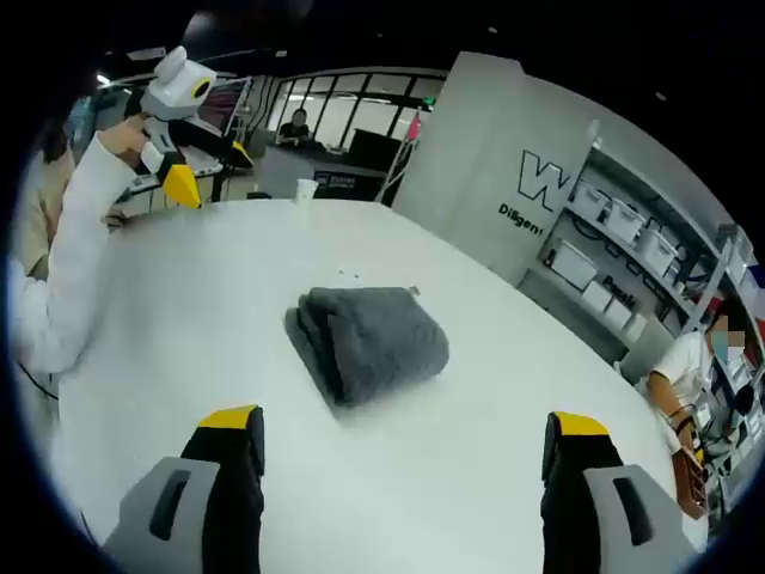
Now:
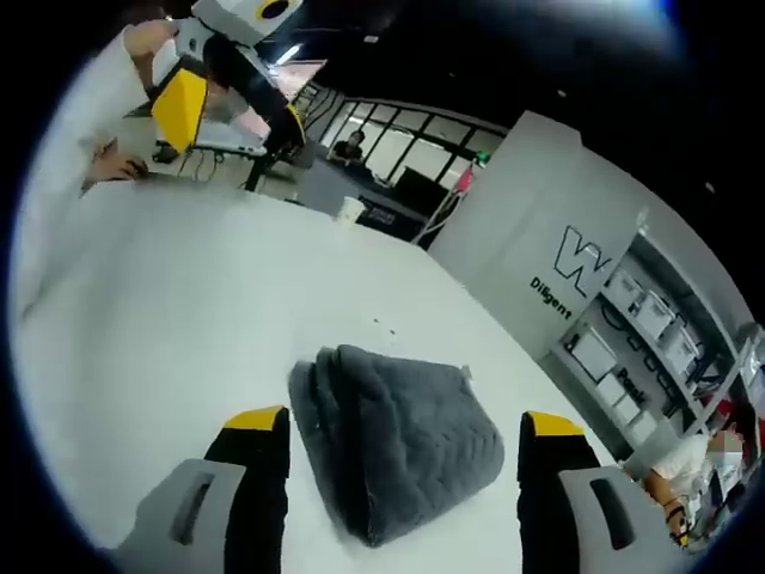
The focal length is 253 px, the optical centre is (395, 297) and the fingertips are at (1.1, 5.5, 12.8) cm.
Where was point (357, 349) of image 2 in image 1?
[322, 289]
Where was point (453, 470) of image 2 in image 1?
[401, 353]
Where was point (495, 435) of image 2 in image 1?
[435, 328]
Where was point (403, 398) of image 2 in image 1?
[359, 313]
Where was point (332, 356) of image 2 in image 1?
[307, 298]
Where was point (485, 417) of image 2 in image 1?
[427, 317]
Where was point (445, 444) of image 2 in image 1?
[392, 335]
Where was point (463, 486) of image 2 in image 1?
[410, 363]
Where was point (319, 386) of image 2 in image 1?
[303, 319]
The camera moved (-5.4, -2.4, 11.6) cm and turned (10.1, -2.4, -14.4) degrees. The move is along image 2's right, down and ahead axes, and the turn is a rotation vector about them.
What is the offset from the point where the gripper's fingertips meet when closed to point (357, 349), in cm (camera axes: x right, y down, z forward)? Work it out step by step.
Match in image 1: (322, 289)
Lens distortion: too large to triangulate
Depth by eye: about 23.9 cm
Right of the camera = (x - centre x) * depth / focal length = (357 - 395) * 23.9 / 253 = -3.6 cm
Down from the camera = (y - centre y) * depth / focal length = (349 - 297) * 23.9 / 253 = 4.9 cm
Offset = (right, down, depth) - fingertips = (-3.6, 4.9, 23.9) - (1.1, 5.5, 12.8) = (-4.7, -0.6, 11.1) cm
Would the fingertips close on that exact spot? no
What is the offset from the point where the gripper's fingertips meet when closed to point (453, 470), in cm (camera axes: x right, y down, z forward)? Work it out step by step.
Match in image 1: (401, 353)
Lens distortion: too large to triangulate
Depth by eye: about 16.6 cm
Right of the camera: about 4.7 cm
Down from the camera: about 14.0 cm
Offset = (right, down, depth) - fingertips = (4.7, 14.0, 16.6) - (1.1, 5.5, 12.8) = (3.6, 8.5, 3.8) cm
Would the fingertips close on that exact spot? no
